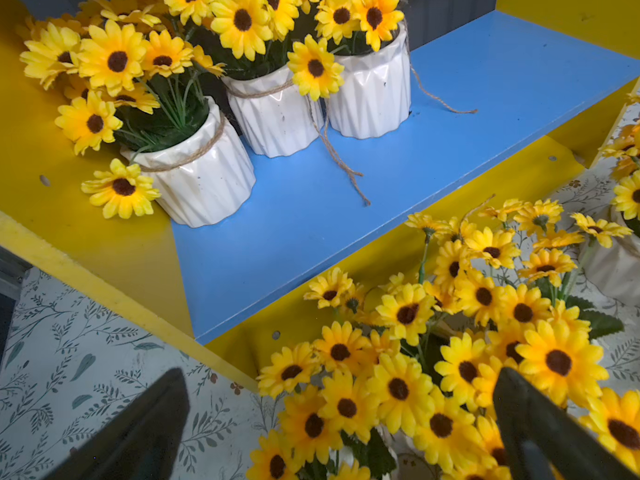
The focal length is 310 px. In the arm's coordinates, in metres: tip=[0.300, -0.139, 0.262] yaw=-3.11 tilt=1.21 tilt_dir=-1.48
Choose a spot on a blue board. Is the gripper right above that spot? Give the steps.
Blue board: at (502, 66)
Where the gripper would land: (370, 435)
Gap right in the picture: about 0.178 m
Gap up in the picture: about 0.329 m
Picture right, in the arm's axes = (cos(yaw), sin(yaw)) = (cos(-3.11), sin(-3.11)) = (-1.000, -0.032)
Picture up, in the arm's axes = (-sin(yaw), cos(yaw)) = (0.032, -1.000)
Move = gap right * picture right + gap up * picture up = 0.178 * (-1.000, -0.032) + 0.329 * (0.032, -1.000) = (-0.167, -0.335) m
Goal = tip + move = (0.300, -0.139) + (-0.167, -0.335) = (0.133, -0.474) m
Distance to move = sqrt((-0.167)^2 + (-0.335)^2) = 0.374 m
Lined up (within 0.02 m)? 0.374 >= 0.02, so no
